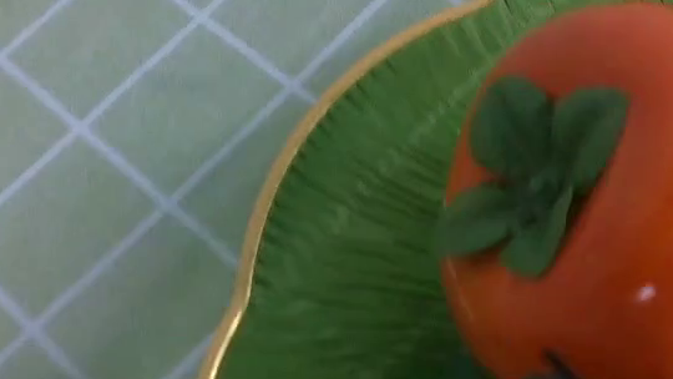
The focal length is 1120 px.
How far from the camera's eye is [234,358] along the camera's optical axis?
0.761ft

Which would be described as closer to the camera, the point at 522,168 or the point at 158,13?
the point at 522,168

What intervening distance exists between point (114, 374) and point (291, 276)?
66 millimetres

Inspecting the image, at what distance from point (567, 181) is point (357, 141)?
6.4cm

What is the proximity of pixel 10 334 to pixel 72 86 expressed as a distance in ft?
0.25

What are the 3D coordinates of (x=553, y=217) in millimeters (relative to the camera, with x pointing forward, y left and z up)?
(192, -37, -5)

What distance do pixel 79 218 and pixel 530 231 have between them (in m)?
0.15

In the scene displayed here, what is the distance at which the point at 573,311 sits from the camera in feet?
0.61

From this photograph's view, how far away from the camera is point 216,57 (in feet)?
1.06

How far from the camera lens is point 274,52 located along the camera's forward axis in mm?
320

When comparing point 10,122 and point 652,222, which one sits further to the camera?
point 10,122

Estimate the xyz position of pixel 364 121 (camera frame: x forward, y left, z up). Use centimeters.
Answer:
(24.7, -0.6, 1.5)

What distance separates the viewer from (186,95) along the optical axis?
318mm

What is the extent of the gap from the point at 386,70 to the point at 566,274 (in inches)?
3.01

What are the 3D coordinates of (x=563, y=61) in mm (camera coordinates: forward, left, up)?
(205, -42, 23)

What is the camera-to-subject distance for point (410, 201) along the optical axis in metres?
0.25

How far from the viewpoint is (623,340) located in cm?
18.5

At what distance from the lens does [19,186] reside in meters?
0.32

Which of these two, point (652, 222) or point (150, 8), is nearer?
point (652, 222)

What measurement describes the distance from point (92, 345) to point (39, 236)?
39 mm

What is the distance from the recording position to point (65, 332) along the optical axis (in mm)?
291
